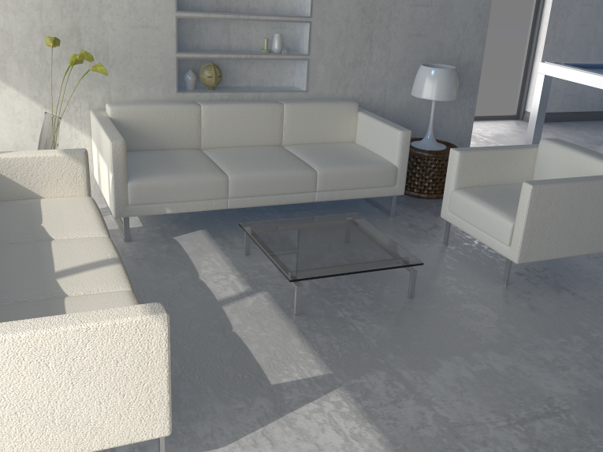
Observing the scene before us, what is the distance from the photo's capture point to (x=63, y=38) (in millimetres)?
4319

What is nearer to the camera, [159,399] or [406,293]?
[159,399]

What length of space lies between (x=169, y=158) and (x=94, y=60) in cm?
78

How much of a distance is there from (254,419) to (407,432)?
1.85 ft

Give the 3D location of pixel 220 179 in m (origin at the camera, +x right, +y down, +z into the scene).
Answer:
(-0.47, -0.27, 4.11)

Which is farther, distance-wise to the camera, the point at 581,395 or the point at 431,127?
the point at 431,127

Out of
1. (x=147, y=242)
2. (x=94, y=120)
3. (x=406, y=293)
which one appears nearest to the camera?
(x=406, y=293)

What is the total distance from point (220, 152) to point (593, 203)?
2285mm

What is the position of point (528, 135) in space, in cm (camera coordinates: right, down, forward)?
(224, -89, 682)

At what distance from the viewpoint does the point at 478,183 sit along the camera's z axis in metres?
4.19

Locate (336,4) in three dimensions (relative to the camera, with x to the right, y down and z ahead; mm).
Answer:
(248, -1534, 4896)

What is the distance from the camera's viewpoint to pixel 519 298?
3624 mm

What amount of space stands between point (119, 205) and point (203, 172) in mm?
511

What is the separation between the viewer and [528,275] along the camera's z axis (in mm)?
3912

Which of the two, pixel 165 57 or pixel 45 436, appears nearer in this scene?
pixel 45 436

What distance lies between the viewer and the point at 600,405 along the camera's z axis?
8.96 feet

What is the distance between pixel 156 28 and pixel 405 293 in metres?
2.33

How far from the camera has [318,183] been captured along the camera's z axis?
172 inches

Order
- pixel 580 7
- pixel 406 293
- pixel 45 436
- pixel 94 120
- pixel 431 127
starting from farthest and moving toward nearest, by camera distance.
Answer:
pixel 580 7 > pixel 431 127 > pixel 94 120 > pixel 406 293 > pixel 45 436

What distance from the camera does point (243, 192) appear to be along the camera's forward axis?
419 centimetres

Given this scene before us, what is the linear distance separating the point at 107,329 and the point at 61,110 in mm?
2826

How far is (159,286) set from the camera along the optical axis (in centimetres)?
354

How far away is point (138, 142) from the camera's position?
14.6ft
